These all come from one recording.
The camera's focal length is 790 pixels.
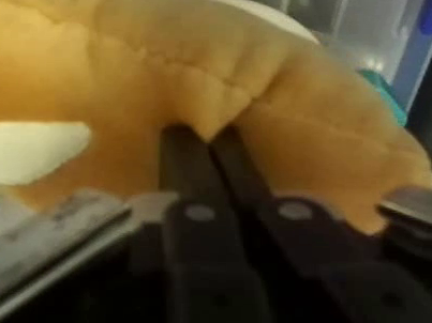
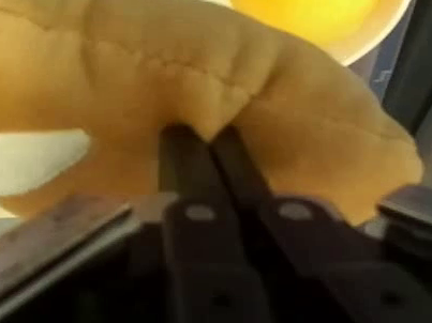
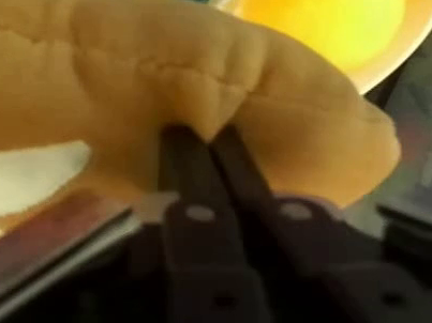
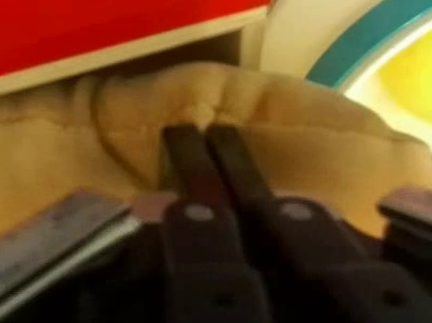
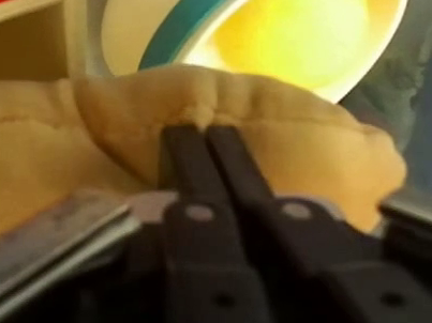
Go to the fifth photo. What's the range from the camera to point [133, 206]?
~0.125 meters
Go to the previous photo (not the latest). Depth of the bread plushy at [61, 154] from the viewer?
~0.165 meters
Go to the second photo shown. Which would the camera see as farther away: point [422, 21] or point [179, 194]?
point [422, 21]
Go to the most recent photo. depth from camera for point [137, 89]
~0.169 meters
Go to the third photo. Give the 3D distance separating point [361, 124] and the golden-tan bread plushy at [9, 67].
~0.071 meters
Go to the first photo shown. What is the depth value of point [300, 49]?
~0.165 meters
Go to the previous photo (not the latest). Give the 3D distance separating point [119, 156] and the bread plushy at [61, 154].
~0.012 meters
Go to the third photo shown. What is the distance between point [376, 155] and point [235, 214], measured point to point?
~0.048 meters
